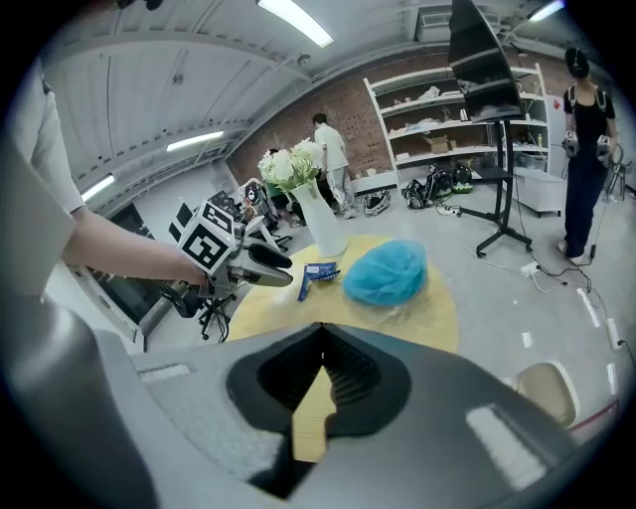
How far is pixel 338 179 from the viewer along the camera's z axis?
2172mm

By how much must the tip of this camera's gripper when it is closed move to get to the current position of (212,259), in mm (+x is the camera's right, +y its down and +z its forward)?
(-149, -40, 79)

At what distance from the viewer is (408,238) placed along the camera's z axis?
1495 mm

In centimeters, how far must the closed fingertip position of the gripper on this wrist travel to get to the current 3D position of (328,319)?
22.3

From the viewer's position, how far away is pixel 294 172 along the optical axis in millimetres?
336

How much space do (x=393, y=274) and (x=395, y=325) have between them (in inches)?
3.61

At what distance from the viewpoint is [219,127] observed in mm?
2375

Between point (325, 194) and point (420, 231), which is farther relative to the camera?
point (325, 194)

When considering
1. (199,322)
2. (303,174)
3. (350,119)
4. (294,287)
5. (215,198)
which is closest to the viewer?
(303,174)

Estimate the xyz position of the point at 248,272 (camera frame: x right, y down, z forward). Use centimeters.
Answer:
(-12.2, 3.7, 23.5)

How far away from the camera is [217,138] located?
2.864m

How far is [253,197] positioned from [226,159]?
136.39 inches

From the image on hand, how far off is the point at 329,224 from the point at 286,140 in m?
3.744

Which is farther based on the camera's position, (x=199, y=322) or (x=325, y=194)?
(x=325, y=194)

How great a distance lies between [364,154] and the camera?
2710mm

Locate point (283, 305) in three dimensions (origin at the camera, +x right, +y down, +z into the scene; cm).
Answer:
(-10.7, 15.3, 39.8)

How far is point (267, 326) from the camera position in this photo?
357 millimetres

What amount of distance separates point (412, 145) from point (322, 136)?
5.470ft

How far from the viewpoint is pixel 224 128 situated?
249.0 cm

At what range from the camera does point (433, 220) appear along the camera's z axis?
1536 mm

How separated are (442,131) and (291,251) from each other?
130.19 inches

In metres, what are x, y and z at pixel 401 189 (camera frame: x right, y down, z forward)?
(1.408, -1.086, 2.378)

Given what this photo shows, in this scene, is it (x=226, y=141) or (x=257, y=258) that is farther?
(x=226, y=141)

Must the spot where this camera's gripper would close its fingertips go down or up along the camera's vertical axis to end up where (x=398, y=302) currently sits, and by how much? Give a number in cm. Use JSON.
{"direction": "down", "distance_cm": 4.3}

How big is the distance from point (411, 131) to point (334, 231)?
251.5cm

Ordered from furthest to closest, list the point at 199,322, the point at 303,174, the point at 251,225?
the point at 199,322
the point at 251,225
the point at 303,174

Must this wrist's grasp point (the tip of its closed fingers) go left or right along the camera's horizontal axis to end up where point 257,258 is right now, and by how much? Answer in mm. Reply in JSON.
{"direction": "left", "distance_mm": 122}
